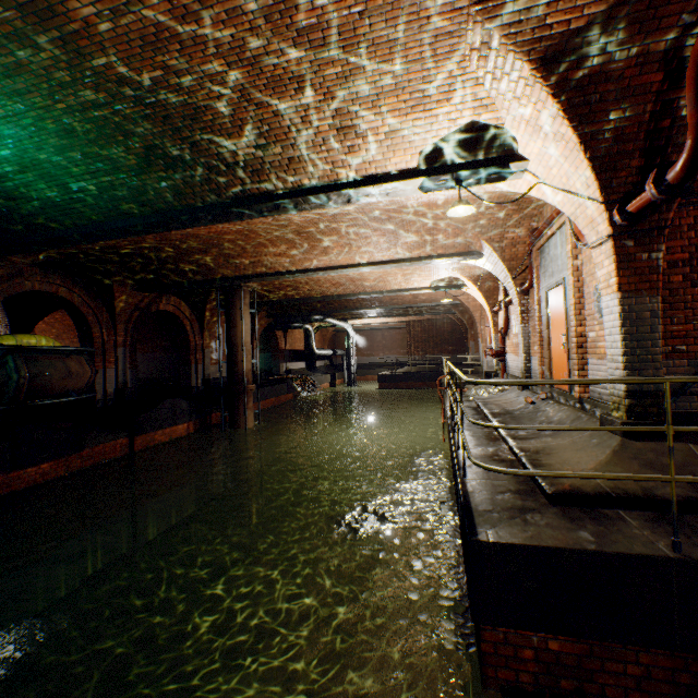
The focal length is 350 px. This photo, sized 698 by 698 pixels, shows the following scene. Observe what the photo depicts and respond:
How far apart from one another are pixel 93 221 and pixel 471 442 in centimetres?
835

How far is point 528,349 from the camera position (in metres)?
9.65

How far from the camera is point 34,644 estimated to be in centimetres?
784

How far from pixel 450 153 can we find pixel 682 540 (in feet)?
16.8

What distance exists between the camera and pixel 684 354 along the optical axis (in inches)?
177

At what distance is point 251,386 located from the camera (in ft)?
47.0

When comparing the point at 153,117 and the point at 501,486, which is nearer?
the point at 501,486

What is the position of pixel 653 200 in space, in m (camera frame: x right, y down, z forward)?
(3.21, -1.57, 3.67)

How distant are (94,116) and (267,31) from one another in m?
2.68

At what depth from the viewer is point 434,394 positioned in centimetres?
2733

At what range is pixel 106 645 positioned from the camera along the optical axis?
8.25m

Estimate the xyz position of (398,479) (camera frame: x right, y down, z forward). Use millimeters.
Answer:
(2682, 7043, 18859)

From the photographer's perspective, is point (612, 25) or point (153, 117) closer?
point (612, 25)

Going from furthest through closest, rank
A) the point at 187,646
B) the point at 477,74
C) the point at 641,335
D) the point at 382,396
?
the point at 382,396 > the point at 187,646 > the point at 641,335 > the point at 477,74

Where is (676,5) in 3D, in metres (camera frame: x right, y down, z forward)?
(2.97, -3.11, 3.17)

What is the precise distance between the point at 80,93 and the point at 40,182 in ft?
8.80

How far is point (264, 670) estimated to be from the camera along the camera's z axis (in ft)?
25.6

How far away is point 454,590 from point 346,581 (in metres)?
7.83

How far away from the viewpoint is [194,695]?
711 cm

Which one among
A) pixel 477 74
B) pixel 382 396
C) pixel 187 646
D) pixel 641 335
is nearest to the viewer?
pixel 477 74

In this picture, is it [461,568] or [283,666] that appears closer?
[461,568]

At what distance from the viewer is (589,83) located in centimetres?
373

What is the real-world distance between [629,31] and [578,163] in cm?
126
